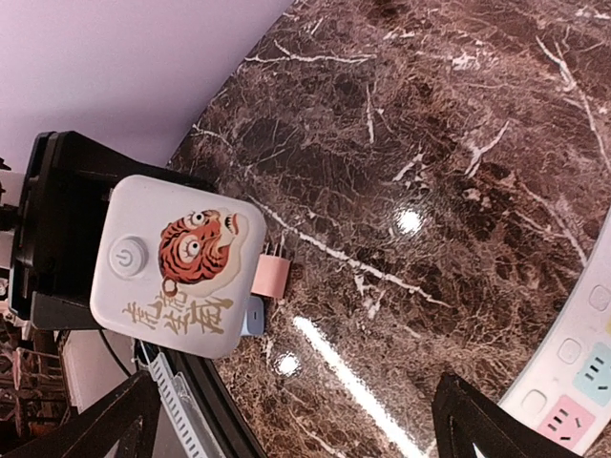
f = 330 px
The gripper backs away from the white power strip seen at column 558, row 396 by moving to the left.
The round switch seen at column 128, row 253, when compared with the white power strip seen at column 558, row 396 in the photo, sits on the left.
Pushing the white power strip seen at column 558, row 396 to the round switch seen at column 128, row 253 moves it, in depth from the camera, closer
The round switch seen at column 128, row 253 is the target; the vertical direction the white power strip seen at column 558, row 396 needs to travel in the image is up.
